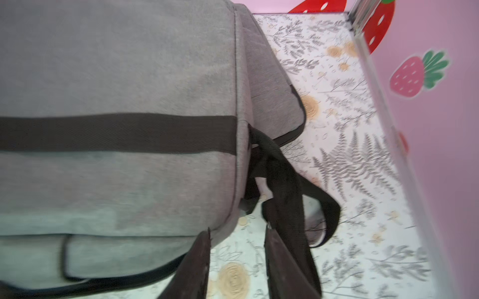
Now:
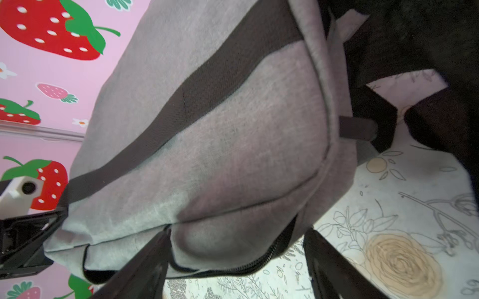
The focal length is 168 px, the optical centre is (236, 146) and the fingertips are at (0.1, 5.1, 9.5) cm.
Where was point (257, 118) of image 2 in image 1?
[198, 182]
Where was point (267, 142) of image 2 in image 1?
[200, 201]
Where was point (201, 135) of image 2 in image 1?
[148, 169]
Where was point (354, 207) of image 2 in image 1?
[224, 244]
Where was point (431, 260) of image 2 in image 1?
[247, 279]
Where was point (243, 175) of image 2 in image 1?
[176, 216]
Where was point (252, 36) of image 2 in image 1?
[214, 132]
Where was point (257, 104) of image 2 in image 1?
[201, 173]
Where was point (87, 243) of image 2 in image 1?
out of view
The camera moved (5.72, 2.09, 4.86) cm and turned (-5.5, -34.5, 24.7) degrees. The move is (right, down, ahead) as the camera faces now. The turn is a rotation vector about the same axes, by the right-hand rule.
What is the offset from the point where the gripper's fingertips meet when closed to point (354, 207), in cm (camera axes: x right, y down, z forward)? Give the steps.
Match in image 1: (224, 244)
Lens distortion: small, but non-square pixels can throw off triangulation
Depth ~ 13.8 cm
Right of the camera ~ 9.7 cm
Down from the camera ~ 4.7 cm
From the fingertips = (right, down, depth) - fingertips = (9.7, 4.7, 13.8) - (0.1, 5.1, 9.5) = (9.6, -0.4, 4.3) cm
Between the fingers? no
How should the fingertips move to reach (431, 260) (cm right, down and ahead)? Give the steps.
Match in image 1: (247, 279)
Lens distortion: small
With the camera's turn undone = (247, 279) rotated by (5.5, 34.5, -24.7) degrees = (438, 253)
Shift in x = 438 - 431 = 7 px, too small to triangulate
Depth ~ 10.9 cm
Right of the camera ~ 12.7 cm
Down from the camera ~ 6.9 cm
From the fingertips = (right, down, depth) - fingertips = (12.7, 6.9, 10.9) - (0.1, 5.1, 9.5) = (12.6, 1.8, 1.4) cm
Between the fingers? no
